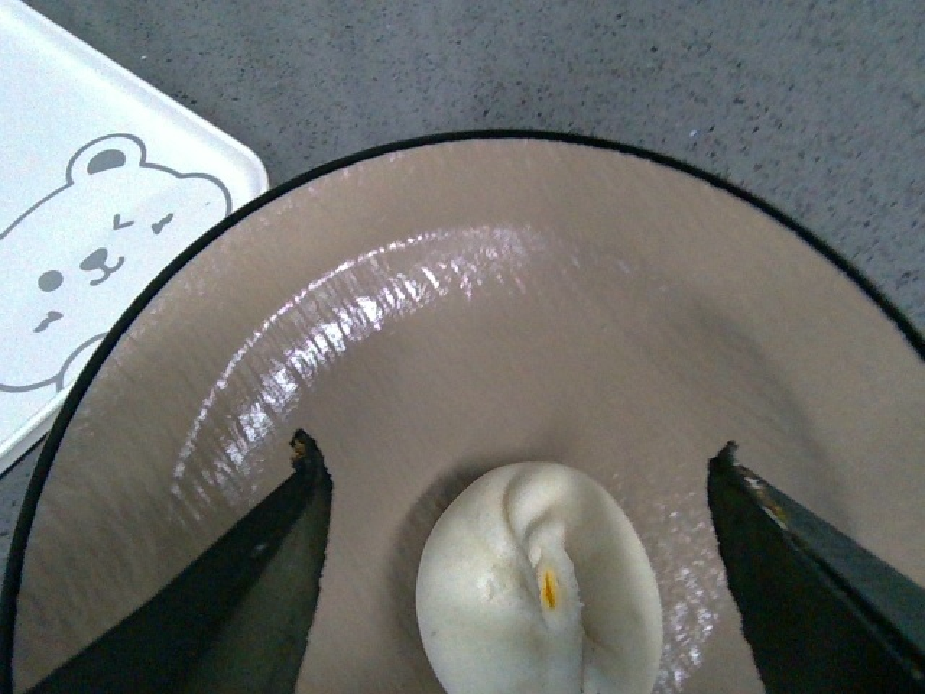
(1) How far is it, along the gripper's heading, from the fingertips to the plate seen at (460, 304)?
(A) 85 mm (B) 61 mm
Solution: A
